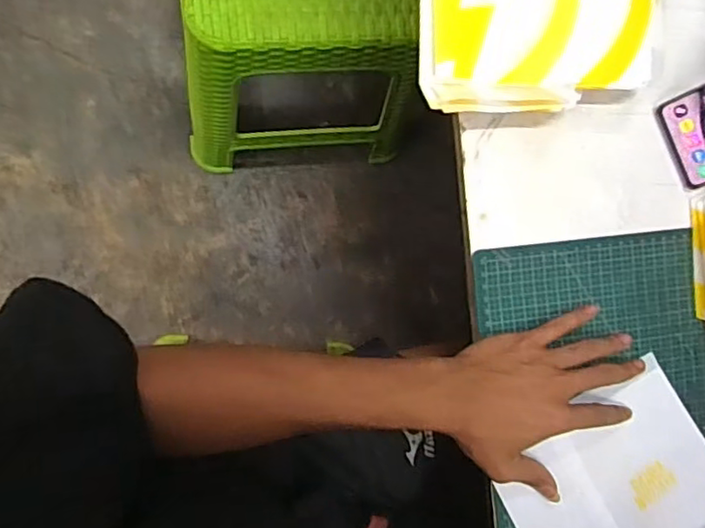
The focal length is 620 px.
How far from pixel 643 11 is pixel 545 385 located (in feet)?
0.941

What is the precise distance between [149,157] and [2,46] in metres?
0.277

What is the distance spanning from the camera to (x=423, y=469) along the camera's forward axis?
1.962ft

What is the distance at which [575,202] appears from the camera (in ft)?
1.648

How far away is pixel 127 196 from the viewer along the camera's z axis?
3.569 feet

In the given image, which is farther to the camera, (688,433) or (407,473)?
(407,473)

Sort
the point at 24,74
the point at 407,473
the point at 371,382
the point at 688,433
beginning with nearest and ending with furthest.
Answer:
the point at 371,382 < the point at 688,433 < the point at 407,473 < the point at 24,74

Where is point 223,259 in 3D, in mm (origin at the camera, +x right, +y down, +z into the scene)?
(-225, -6, 1109)

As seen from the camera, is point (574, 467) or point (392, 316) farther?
point (392, 316)

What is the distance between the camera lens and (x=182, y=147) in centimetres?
109.7

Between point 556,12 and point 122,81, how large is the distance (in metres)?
0.834

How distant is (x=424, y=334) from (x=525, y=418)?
2.188ft

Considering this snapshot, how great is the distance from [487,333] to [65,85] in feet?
2.927

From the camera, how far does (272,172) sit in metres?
1.128

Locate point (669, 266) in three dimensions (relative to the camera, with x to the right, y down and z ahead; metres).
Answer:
(0.269, 0.002, 0.514)

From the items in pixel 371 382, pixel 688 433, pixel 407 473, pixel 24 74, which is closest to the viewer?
pixel 371 382

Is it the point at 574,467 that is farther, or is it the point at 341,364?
the point at 574,467

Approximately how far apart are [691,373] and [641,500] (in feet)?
0.384

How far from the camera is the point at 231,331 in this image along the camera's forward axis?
43.81 inches

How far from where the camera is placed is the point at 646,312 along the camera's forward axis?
50.7cm

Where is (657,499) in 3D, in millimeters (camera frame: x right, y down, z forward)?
(252, 195, 486)

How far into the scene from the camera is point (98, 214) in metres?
1.085

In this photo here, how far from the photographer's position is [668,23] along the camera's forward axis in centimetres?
52.1
